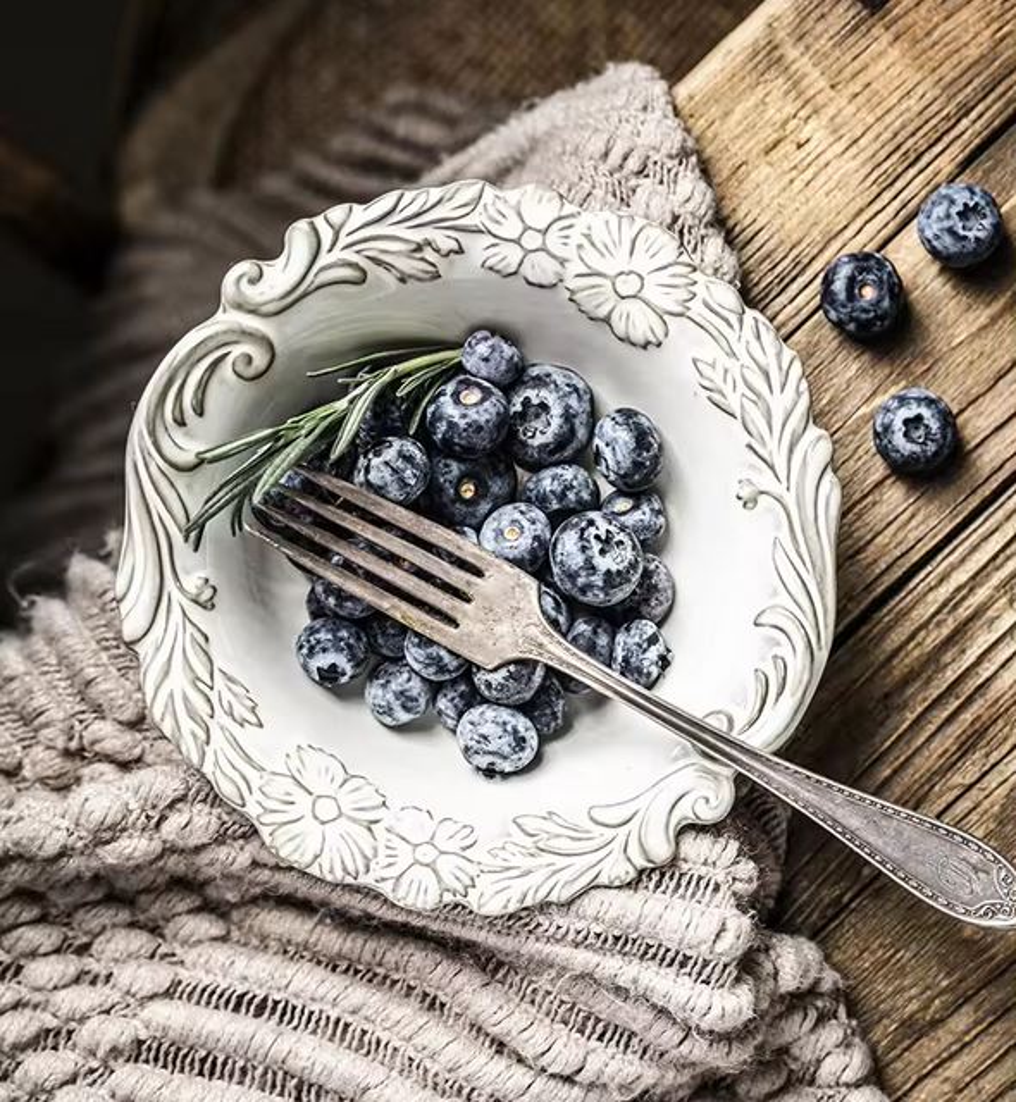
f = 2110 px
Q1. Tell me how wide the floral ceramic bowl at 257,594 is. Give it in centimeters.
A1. 13.0 centimeters

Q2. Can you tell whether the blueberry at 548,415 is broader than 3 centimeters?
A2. no

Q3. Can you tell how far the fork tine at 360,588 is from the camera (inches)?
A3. 14.9 inches

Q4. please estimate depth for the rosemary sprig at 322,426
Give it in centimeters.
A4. 37.4 centimeters

